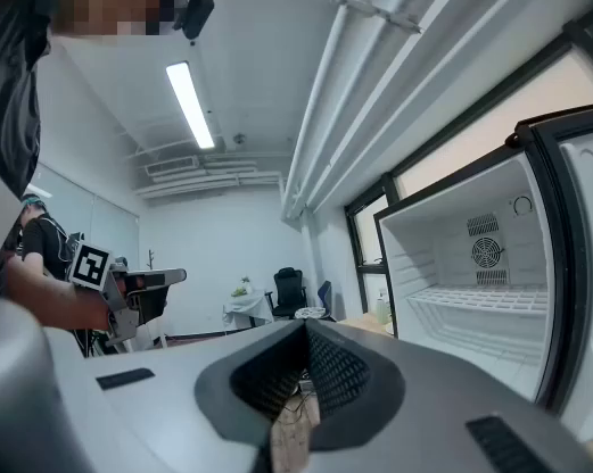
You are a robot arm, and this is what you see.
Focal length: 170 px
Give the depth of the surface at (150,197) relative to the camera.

About 257.5 centimetres from the camera.

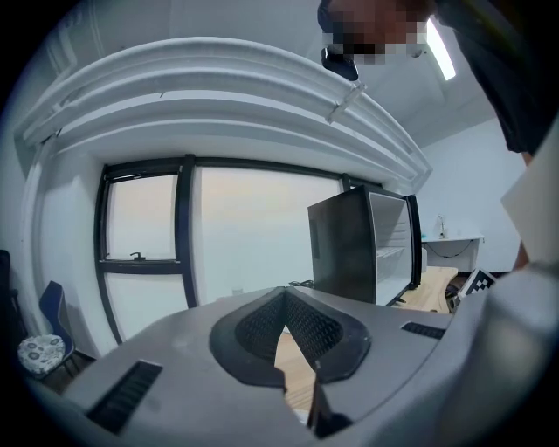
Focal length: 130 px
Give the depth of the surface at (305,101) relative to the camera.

About 71.7 centimetres from the camera.

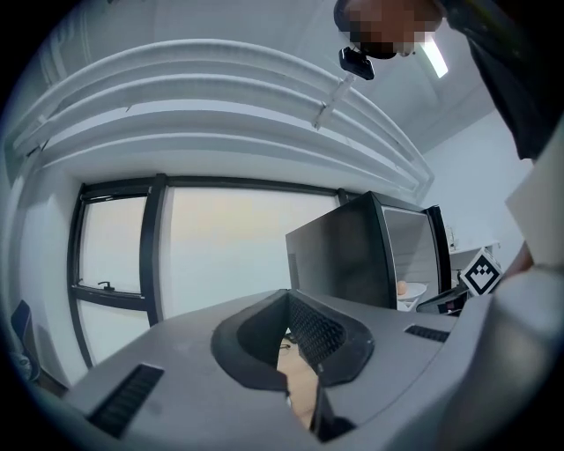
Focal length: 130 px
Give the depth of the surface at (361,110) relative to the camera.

About 67.1 centimetres from the camera.

